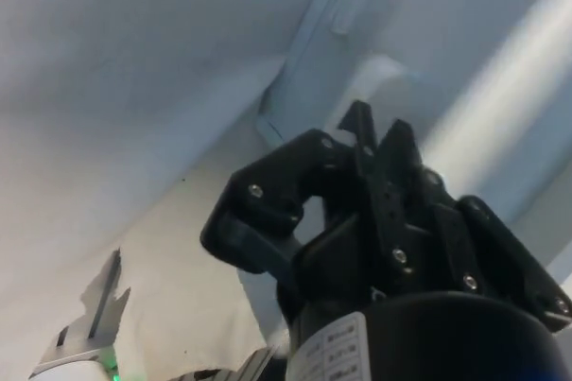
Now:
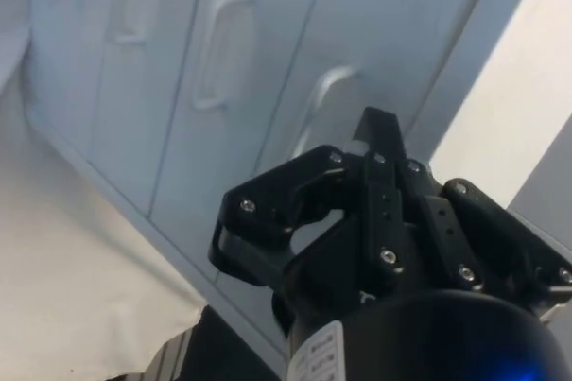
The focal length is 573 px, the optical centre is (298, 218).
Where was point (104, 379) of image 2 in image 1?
[204, 368]
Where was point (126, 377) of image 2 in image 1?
[217, 373]
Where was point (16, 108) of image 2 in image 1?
[252, 116]
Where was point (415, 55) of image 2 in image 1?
out of view
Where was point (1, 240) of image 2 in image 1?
[195, 219]
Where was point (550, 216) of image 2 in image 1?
out of view
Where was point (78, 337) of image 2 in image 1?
[203, 323]
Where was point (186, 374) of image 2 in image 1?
out of view
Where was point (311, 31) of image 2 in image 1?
[565, 96]
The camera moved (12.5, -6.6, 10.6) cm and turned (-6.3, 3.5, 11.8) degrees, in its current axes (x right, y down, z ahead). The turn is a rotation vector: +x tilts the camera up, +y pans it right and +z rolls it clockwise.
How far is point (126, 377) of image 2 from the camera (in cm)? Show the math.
Match in image 1: (217, 373)
Lens distortion: small
With the camera's turn undone = (217, 373) rotated by (6.3, -3.5, -11.8) degrees = (210, 325)
Shift in x = 210 - 126 = 84 px
Pixels from centre = 210 - 298 = -88 px
Depth = (focal length · move right - pixels from centre · move ahead) / shift = (573 · 12.5 - (-88) · 10.6) / 84 = (7162.5 - (-932.8)) / 84 = 8095.3 / 84 = 96.4 cm
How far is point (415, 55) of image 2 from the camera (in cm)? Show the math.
Match in image 1: out of view, so can't triangulate
Depth by eye ≈ 24.7 cm
